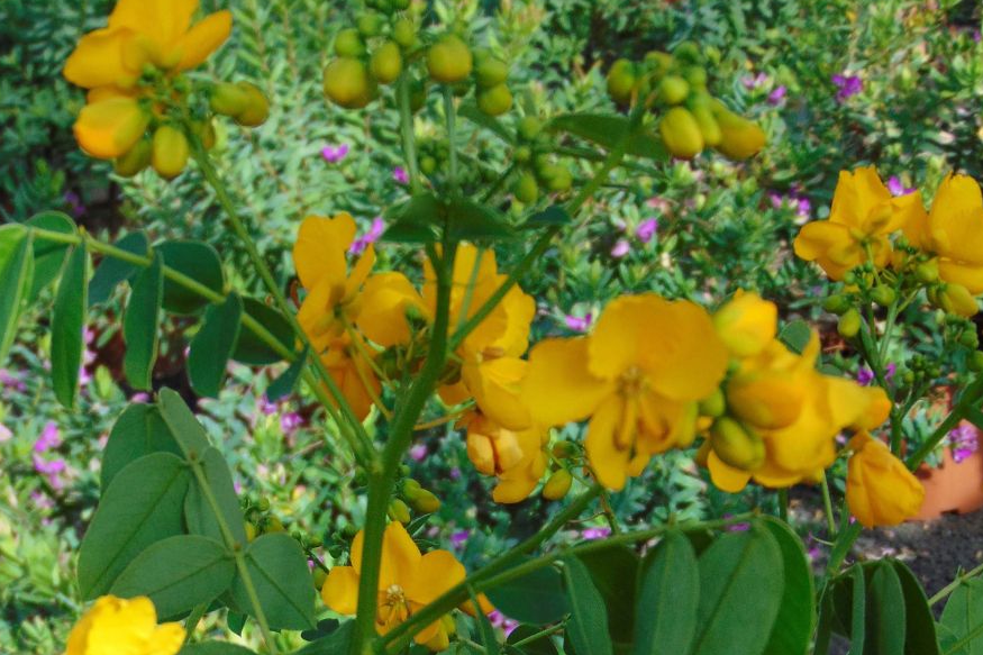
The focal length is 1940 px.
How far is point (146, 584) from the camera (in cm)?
45.7
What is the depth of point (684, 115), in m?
0.401
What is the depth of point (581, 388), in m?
0.403
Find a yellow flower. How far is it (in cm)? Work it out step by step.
Location: (630, 382)
Endpoints: (547, 426), (715, 329)
Apparent size = √((715 − 547)² + (426 − 329)²) = 194 px
True size ≈ 3.9 cm
Depth = focal length × true size ÷ apparent size = 1940 × 3.9 ÷ 194 = 39.0 cm
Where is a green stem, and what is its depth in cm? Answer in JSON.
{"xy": [371, 574], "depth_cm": 44.2}
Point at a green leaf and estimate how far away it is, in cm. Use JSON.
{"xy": [727, 627], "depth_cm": 39.9}
